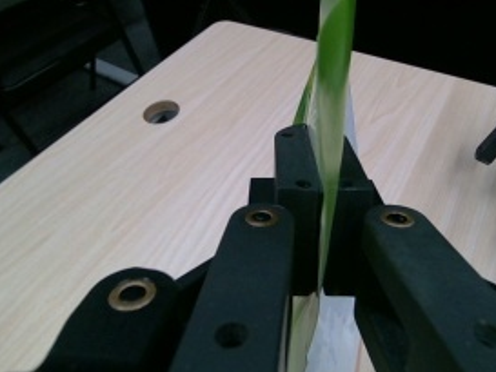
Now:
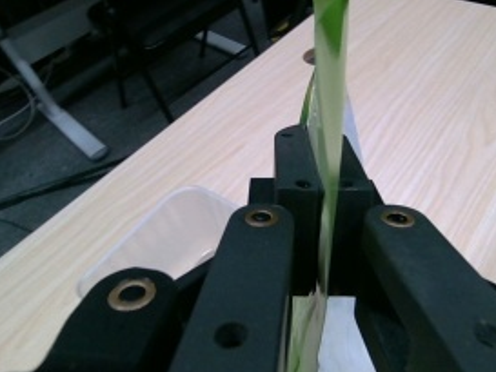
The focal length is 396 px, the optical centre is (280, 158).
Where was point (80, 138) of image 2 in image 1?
out of view
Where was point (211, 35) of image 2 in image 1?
[100, 65]
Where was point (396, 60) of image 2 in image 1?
[245, 116]
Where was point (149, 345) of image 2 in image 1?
on the gripper
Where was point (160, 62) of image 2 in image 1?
[44, 96]
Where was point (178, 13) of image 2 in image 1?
[46, 48]
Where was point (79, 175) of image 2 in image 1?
out of view
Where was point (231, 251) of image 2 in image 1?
on the gripper
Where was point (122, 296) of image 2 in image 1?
on the gripper
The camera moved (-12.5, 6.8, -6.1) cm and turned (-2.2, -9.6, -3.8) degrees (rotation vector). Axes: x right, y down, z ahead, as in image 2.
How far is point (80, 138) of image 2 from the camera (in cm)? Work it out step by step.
Match in image 1: out of view, so can't triangulate
Depth ≈ 153.7 cm
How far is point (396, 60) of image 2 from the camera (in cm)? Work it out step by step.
Match in image 1: (245, 116)
Lens distortion: small
Corrected for the turn = (245, 116) rotated by (2.2, 9.6, 3.8) degrees = (315, 101)
Disparity in x = 315 - 396 = -81 px
Pixels from centre = 315 - 280 = 35 px
Depth = (focal length · move right - pixels from centre · move ahead) / disparity = (396 · (-12.5) - 35 · (-6.1)) / (-81) = (-4950 - (-213.5)) / (-81) = -4736.5 / (-81) = 58.5 cm
